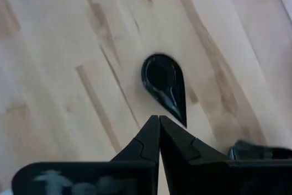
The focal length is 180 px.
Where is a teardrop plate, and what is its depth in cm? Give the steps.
Position in the image: (164, 83)
Opposite edges: (157, 101), (183, 76)
Span in pixels = sqrt((183 - 157)^2 + (101 - 76)^2) = 36 px
Real span ≈ 4.6 cm
Depth = focal length * real span / span in pixels = 180 * 4.6 / 36 = 23.0 cm
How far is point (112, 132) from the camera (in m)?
0.247
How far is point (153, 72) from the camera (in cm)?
23.2
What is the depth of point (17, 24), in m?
0.246
